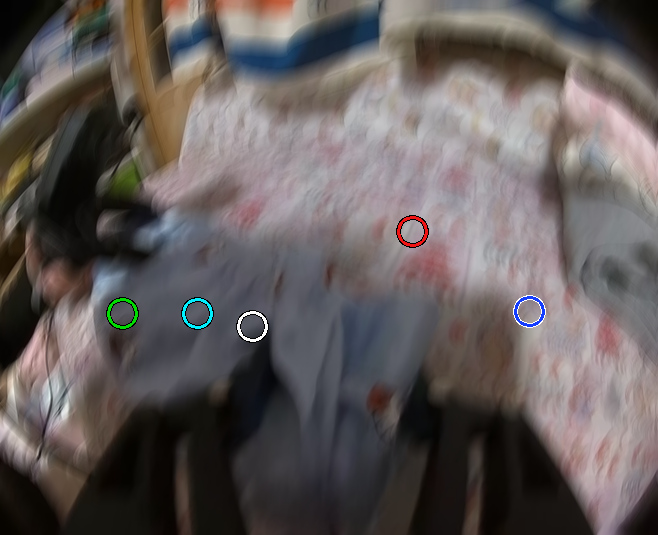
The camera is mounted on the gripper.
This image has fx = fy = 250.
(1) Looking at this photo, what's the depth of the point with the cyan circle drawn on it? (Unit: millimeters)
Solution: 121 mm
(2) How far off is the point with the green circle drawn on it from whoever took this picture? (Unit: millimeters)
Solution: 115 mm
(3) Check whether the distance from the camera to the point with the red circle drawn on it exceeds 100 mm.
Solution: Yep
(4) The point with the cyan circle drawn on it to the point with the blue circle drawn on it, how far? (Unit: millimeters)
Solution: 208 mm
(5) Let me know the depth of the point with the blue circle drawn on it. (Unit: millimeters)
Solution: 133 mm
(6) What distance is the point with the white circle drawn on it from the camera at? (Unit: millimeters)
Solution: 121 mm
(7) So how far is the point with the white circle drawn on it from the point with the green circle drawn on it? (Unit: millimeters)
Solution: 88 mm
